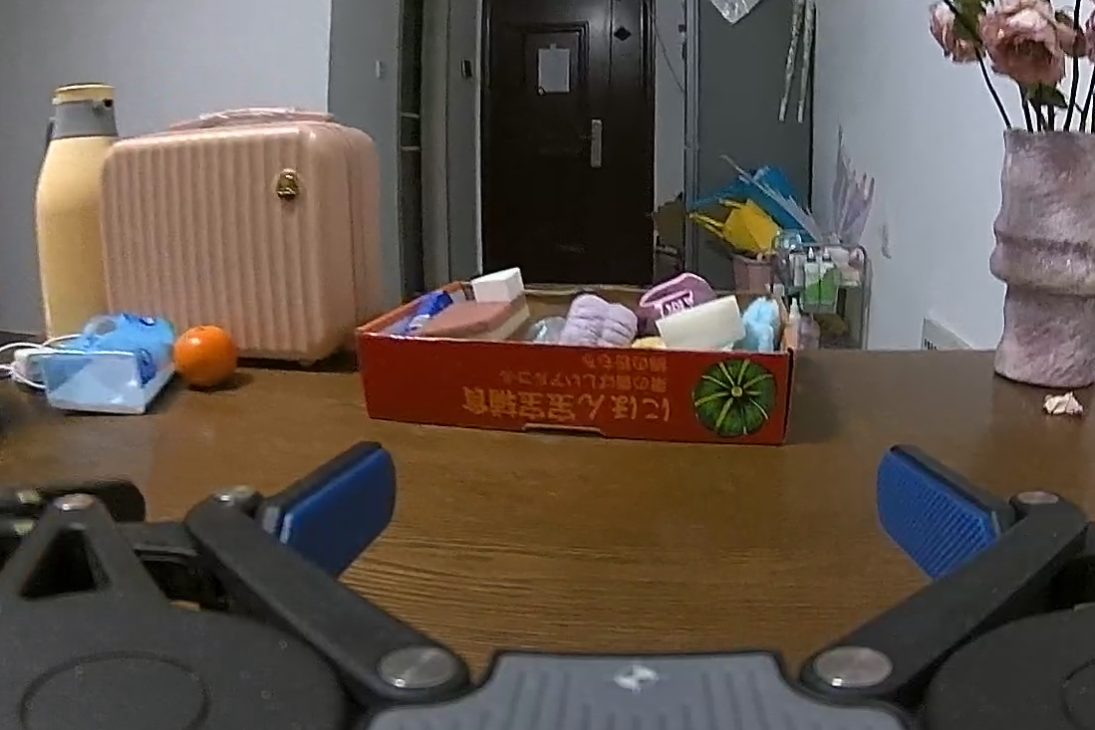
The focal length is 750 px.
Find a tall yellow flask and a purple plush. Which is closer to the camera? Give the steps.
Tall yellow flask: pixel (86, 112), depth ~ 67.1 cm
Purple plush: pixel (595, 323), depth ~ 56.7 cm
Compare the depths: 56.7 < 67.1
Answer: purple plush
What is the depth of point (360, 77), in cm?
302.2
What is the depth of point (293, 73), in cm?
270.8
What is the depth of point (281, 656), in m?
0.053
